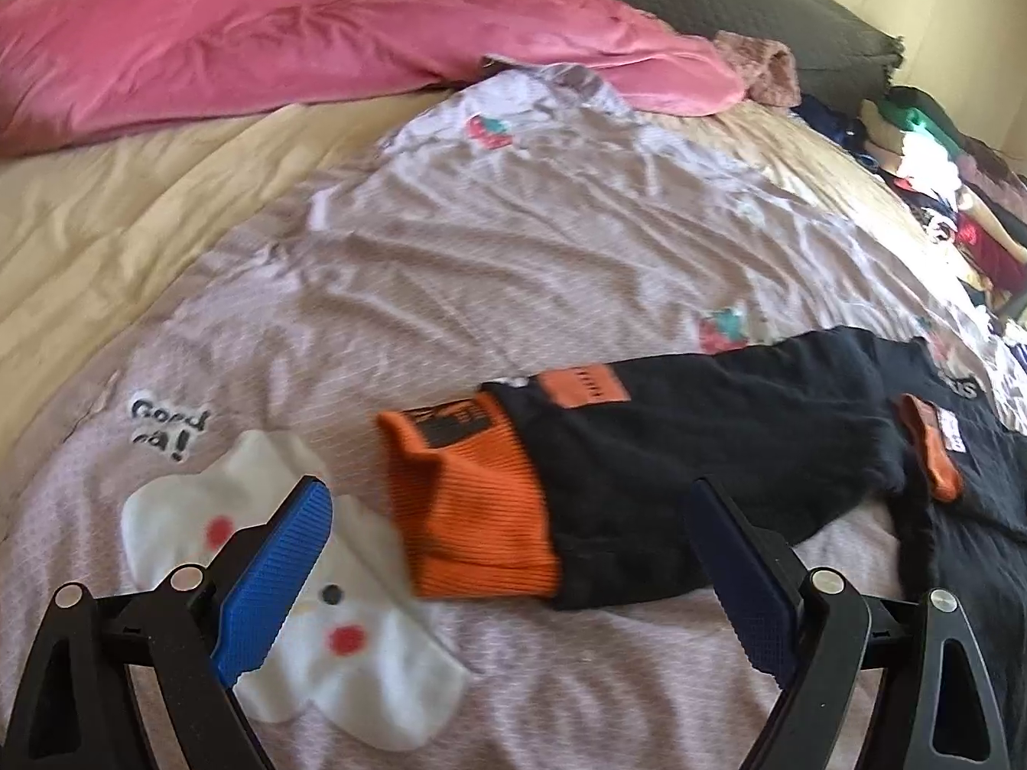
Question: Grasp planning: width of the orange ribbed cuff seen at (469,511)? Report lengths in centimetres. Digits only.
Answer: 5.6

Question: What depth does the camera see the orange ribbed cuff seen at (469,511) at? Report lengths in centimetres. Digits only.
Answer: 15.3

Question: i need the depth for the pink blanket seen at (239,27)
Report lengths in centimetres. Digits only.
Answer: 42.5

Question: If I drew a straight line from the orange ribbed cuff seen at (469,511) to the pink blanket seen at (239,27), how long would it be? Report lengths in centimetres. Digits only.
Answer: 64.3

